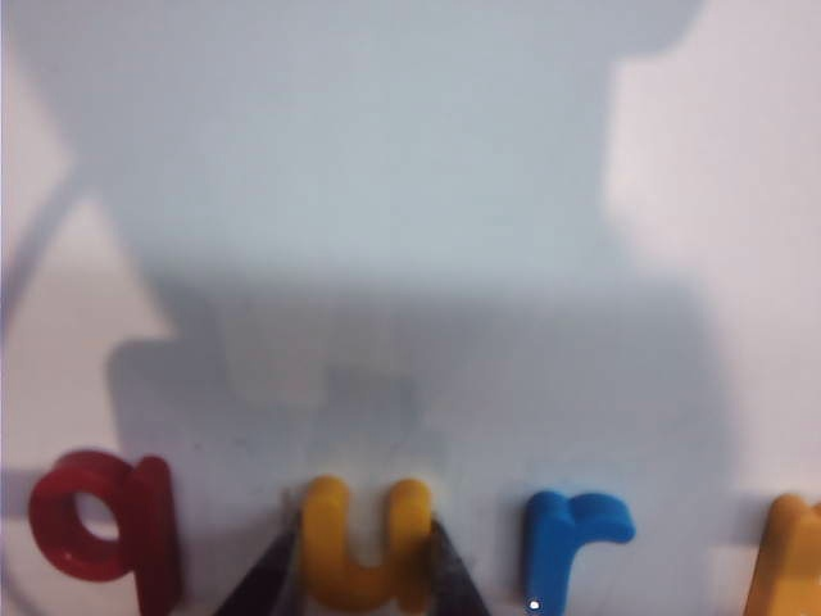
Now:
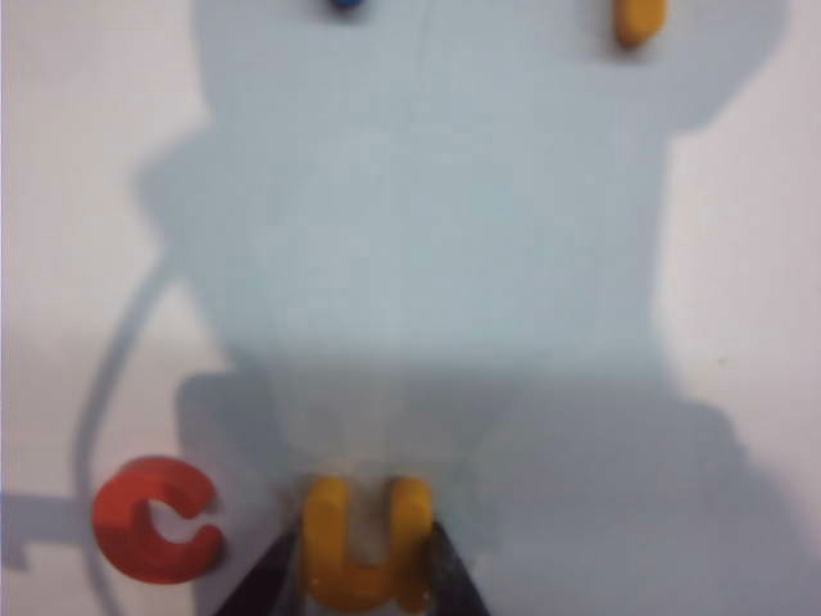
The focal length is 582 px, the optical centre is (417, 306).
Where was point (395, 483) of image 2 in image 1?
moved
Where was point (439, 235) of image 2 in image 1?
out of view
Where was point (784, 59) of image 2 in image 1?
out of view
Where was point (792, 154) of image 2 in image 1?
out of view
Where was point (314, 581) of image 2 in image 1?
moved
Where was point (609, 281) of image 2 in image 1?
out of view
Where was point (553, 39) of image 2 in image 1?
out of view
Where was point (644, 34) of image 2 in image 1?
out of view
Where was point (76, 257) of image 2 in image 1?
out of view
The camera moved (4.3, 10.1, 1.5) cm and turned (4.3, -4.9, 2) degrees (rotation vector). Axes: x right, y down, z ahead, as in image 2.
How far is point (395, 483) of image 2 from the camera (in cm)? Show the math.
Same point in image 1: it moved, so can't triangulate
Estimated depth ~ 10.2 cm
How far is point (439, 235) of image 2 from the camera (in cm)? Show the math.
Same point in image 1: out of view, so can't triangulate
Estimated depth ~ 9.2 cm
